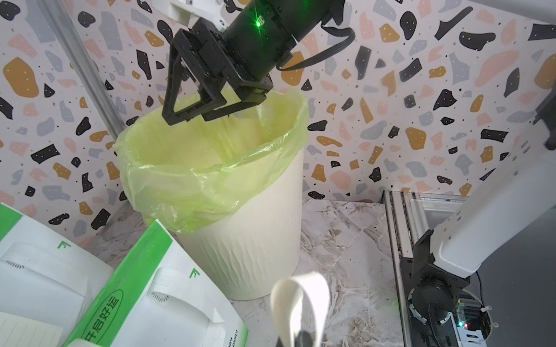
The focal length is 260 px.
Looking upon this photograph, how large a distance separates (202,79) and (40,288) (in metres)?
0.340

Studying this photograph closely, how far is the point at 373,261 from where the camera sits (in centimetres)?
52.3

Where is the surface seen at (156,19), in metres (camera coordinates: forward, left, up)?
(0.585, 0.247, 0.295)

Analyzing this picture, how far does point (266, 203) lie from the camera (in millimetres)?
351

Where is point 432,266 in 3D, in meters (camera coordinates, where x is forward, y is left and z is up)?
(0.346, -0.227, -0.128)

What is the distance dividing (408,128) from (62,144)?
0.788 m

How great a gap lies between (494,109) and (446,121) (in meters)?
0.091

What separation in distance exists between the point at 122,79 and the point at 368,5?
0.578 metres

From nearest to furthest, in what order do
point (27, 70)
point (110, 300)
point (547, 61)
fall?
point (110, 300)
point (547, 61)
point (27, 70)

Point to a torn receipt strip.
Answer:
[306, 279]

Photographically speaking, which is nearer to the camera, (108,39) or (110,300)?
(110,300)

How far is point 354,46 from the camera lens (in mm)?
522

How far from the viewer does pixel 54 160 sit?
607 mm

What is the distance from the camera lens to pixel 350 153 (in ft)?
2.126

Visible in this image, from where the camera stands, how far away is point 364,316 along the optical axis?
43.5 centimetres

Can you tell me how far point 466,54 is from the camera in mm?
488

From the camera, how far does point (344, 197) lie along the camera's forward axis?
72.9 cm

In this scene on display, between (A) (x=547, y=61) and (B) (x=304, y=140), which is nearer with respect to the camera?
(B) (x=304, y=140)
